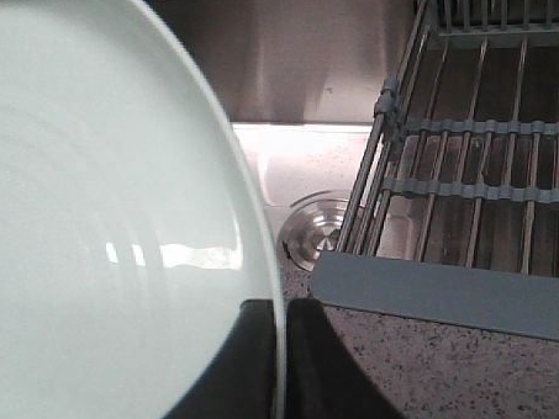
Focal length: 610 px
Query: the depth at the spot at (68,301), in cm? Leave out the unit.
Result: 16.6
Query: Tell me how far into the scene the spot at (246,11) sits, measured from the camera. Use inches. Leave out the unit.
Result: 25.1
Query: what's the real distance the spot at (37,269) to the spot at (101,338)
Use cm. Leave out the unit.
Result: 2.7
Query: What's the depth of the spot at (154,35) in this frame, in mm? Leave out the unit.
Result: 155
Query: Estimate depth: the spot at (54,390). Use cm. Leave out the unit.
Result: 16.5
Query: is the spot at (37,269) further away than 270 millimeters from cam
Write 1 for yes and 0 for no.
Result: 0
